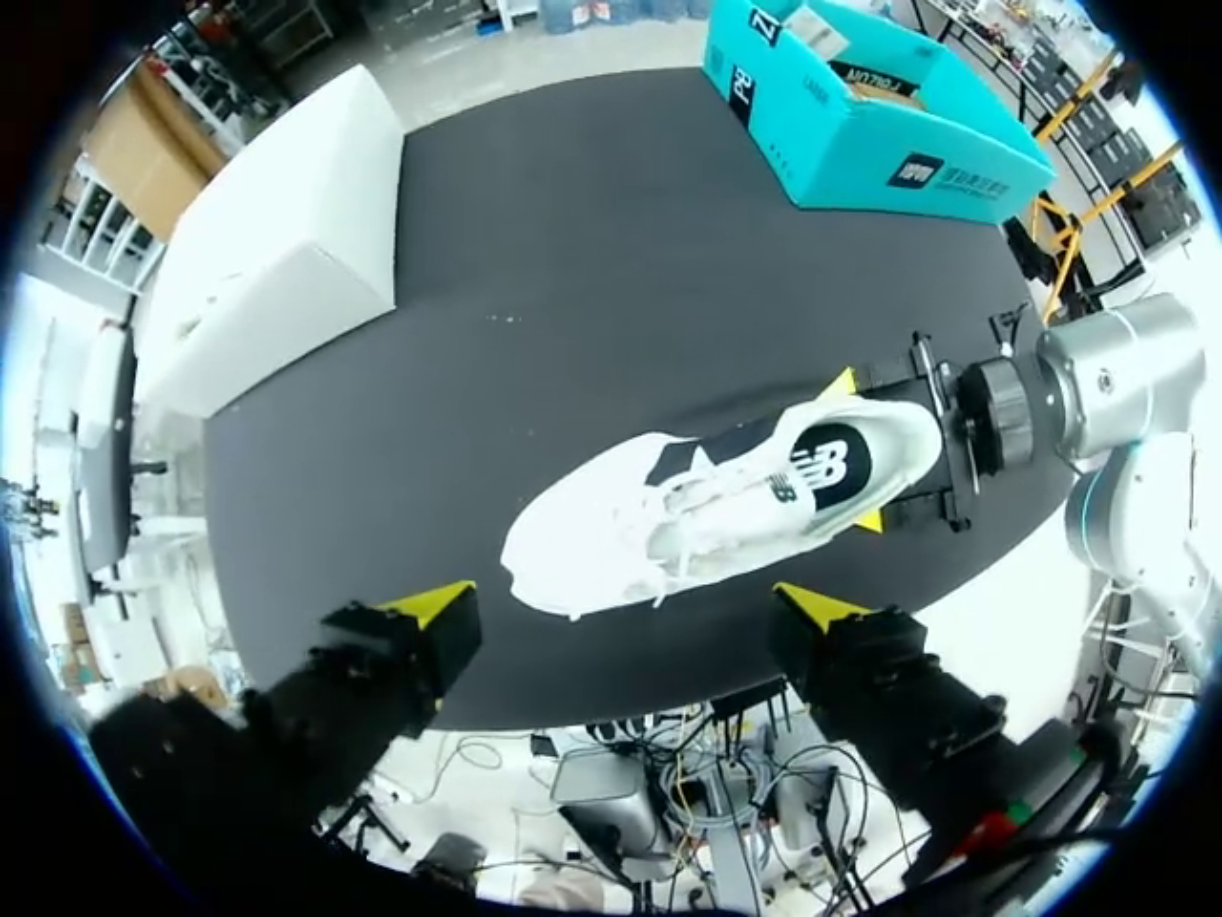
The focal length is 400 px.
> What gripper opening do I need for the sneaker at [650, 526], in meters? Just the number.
0.087
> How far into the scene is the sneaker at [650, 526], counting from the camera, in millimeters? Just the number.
224
